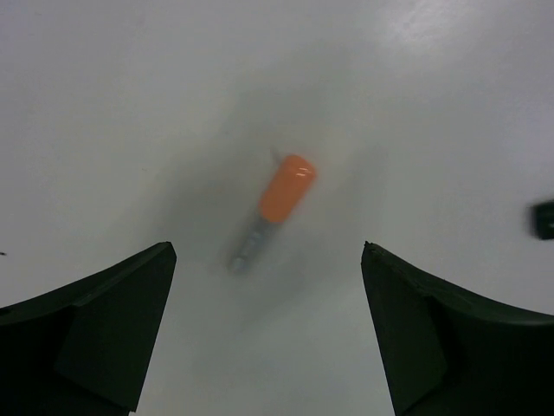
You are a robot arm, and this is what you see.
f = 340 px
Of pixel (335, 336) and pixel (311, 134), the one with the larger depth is pixel (335, 336).
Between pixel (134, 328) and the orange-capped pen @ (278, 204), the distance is 13 centimetres.
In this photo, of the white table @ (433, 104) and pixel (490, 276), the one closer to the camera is the white table @ (433, 104).
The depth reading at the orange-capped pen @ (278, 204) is 22 centimetres.
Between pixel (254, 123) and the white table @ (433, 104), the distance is 11 centimetres.
